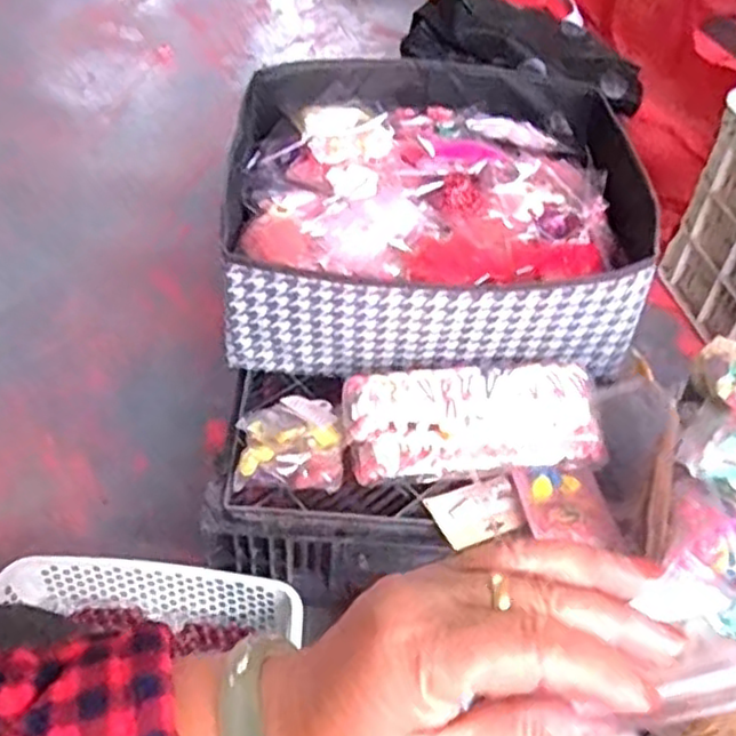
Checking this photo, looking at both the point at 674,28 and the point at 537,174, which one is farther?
the point at 674,28

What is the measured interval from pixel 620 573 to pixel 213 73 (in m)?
1.499

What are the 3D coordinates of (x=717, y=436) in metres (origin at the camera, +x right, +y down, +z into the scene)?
(0.280, 0.055, 0.633)

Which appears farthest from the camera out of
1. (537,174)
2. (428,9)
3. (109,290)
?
(428,9)

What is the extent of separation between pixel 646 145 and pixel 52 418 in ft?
4.054

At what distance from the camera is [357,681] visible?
0.737 ft

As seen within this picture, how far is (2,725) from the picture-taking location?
0.249m

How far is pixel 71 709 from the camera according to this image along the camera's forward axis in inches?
9.93

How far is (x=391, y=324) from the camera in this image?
2.359 feet

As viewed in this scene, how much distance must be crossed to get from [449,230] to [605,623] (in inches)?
22.14

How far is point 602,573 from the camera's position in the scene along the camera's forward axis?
0.838 feet

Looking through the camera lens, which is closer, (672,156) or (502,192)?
(502,192)

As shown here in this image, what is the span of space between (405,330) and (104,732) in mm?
520

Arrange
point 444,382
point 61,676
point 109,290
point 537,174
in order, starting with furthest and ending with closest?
point 109,290, point 537,174, point 444,382, point 61,676

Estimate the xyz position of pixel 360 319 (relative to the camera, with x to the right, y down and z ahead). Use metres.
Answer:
(-0.007, -0.044, 0.713)

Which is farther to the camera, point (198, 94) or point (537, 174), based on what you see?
point (198, 94)

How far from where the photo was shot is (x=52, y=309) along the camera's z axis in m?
1.153

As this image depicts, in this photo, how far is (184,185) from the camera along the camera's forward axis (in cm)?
127.1

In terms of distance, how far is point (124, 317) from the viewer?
3.774 feet

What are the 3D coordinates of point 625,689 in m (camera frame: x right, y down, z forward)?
(0.073, 0.091, 0.223)

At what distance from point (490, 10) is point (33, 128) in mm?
867

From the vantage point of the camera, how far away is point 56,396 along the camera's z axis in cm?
106.1

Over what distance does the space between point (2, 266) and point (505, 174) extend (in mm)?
786
